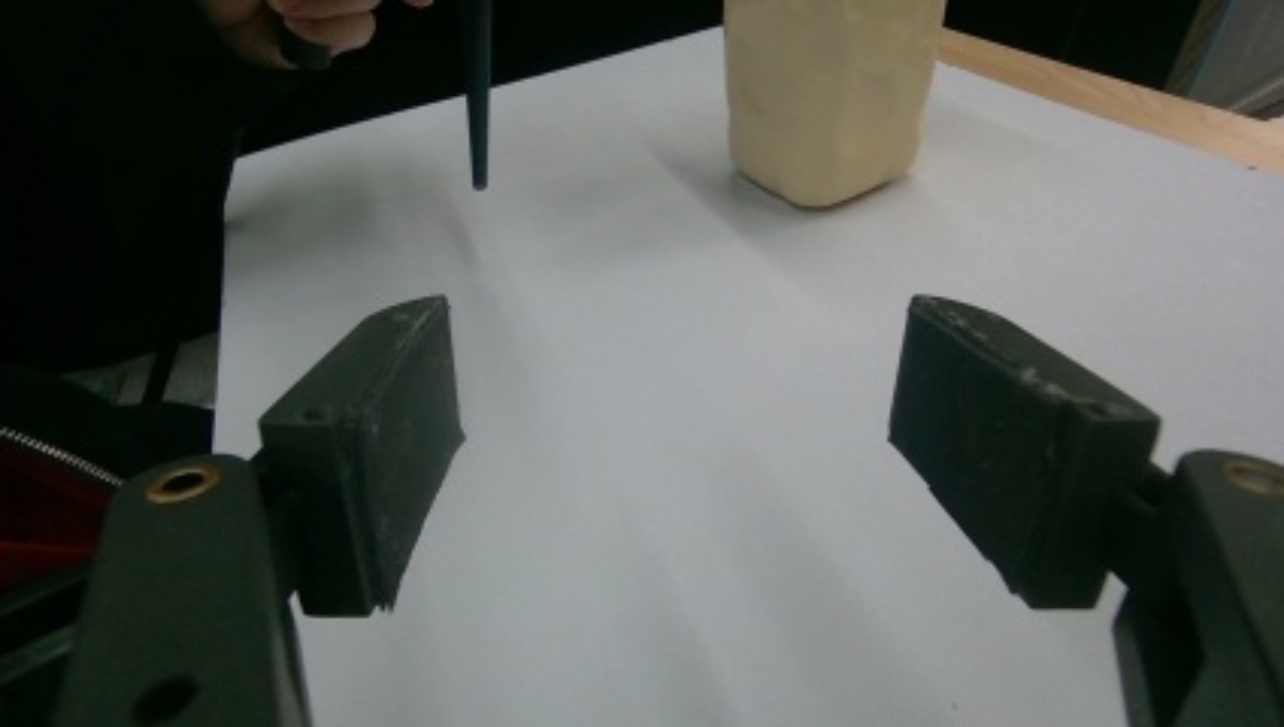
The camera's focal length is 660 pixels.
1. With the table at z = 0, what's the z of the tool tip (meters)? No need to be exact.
0.10
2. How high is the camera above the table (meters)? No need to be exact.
0.19
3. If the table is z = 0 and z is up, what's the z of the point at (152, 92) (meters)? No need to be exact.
0.09
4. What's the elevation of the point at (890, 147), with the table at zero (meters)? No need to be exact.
0.03
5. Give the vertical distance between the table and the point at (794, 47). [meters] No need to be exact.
0.08
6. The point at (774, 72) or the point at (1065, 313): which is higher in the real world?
point at (774, 72)
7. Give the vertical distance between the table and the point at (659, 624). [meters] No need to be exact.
0.00
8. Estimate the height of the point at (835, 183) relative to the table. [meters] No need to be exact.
0.02
